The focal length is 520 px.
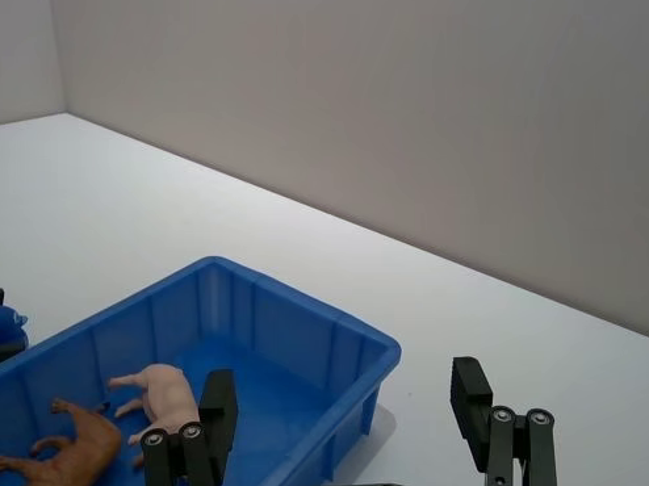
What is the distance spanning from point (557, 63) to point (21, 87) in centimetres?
78.6

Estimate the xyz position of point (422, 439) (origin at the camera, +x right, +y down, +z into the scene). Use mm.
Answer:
(70, 140, 365)

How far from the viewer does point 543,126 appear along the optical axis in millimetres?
487

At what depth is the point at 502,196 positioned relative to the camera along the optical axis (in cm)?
53.4

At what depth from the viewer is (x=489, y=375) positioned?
1.415ft

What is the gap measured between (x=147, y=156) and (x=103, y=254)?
0.851 feet

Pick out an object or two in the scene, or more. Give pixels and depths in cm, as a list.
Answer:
- brown animal (53, 466): 28.4 cm
- pig (162, 396): 33.4 cm

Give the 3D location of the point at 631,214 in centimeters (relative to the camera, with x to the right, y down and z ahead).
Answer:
(28.1, -2.6, 46.9)

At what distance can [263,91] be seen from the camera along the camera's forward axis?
65.7cm

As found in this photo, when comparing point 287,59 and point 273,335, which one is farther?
point 287,59

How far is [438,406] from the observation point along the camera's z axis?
15.53 inches

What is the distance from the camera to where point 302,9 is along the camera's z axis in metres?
0.59

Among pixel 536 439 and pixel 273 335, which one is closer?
pixel 536 439

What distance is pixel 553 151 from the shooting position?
0.49 meters

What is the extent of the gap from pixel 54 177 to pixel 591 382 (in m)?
0.67

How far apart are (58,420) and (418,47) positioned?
18.03 inches

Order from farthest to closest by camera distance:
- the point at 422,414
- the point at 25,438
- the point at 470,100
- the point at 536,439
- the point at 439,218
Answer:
the point at 439,218
the point at 470,100
the point at 422,414
the point at 25,438
the point at 536,439

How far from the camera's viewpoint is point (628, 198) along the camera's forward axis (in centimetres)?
46.5
